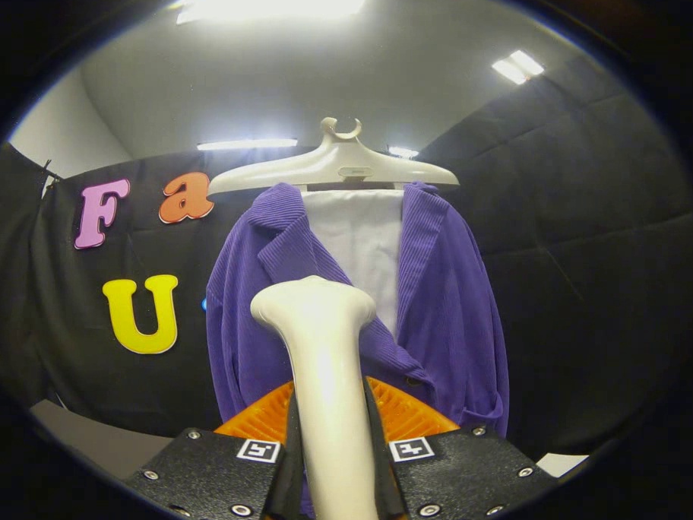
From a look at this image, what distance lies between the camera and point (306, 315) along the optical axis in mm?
145

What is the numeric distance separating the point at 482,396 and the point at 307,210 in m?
0.359

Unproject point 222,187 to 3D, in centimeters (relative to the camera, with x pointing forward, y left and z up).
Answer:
(28.9, 16.3, 11.3)

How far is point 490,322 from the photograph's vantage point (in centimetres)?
28.7

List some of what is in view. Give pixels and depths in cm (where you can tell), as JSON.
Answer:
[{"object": "white panel", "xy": [362, 240], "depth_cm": 29.1}, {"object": "black cloth booth wall", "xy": [586, 255]}, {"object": "pale tabletop", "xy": [99, 438]}, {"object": "garment steamer", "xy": [319, 354], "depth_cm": 12.3}, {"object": "purple corduroy jacket", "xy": [449, 309], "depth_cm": 27.3}, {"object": "cream hanger", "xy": [335, 164]}]

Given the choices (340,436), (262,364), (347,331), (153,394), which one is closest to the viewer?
(340,436)

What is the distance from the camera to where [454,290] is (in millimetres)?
282

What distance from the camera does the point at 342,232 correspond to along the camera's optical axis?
0.944ft

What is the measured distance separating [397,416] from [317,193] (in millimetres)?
272

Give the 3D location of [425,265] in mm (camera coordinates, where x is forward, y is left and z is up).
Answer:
(269, -89, -7)

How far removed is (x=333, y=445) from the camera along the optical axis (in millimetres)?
77

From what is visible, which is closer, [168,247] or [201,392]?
[201,392]

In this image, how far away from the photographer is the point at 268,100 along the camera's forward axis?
64.83 inches

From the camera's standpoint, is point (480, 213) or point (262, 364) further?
point (480, 213)

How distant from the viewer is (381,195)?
0.311 meters

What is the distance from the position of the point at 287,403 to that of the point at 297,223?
19.3 centimetres

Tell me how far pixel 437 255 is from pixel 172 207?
92.5cm

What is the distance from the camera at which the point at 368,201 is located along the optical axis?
30.3cm
